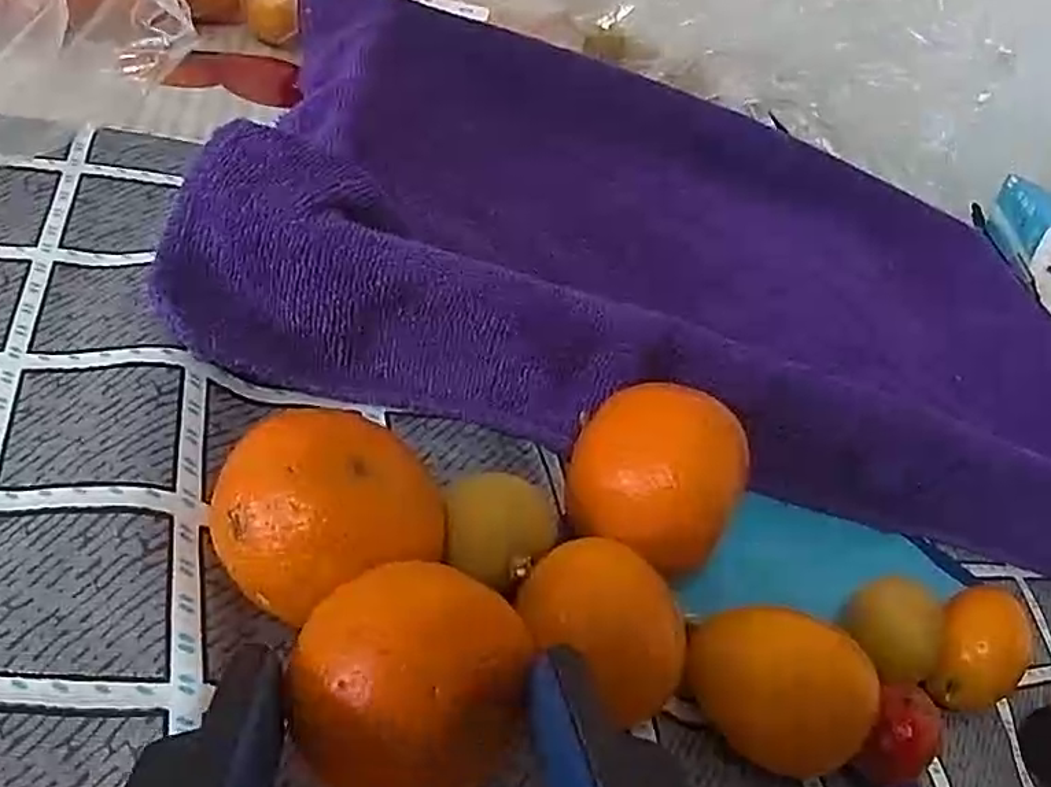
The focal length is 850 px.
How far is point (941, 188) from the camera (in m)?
0.45
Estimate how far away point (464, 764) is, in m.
0.12
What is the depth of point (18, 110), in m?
0.23
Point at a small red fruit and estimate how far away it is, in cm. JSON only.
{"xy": [902, 747], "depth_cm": 14.5}
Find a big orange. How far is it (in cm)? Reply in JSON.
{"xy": [406, 673], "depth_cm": 11.3}
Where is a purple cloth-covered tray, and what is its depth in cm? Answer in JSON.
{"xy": [498, 228], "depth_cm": 26.0}
